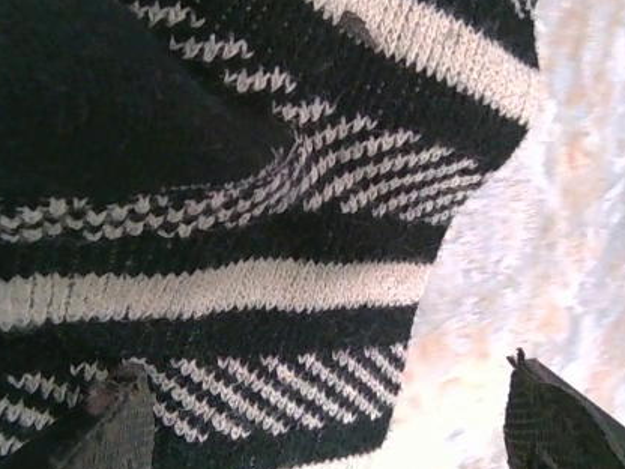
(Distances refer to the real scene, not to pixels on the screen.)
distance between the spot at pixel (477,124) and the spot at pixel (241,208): 4.8 cm
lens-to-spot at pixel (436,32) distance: 9.4 cm
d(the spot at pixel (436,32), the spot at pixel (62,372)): 7.7 cm
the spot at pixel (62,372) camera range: 8.5 cm
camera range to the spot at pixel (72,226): 7.5 cm
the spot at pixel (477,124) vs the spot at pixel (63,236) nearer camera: the spot at pixel (63,236)
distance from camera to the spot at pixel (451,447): 16.3 cm
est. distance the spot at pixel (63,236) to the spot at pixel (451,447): 12.5 cm
